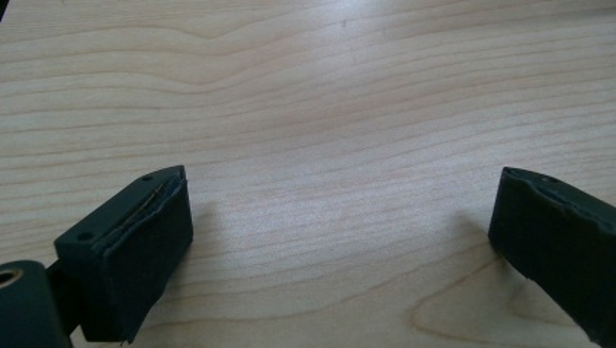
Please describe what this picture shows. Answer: The picture shows two dark gripper fingers, held apart, above a light wood-grain surface with nothing between them.
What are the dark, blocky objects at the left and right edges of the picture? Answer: They are the fingers of a gripper.
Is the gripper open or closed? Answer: The gripper is open.
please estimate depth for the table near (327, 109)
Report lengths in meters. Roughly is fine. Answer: Approximately 0.12 metres.
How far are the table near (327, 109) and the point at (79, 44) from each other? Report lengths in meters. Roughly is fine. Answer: Approximately 0.11 metres.
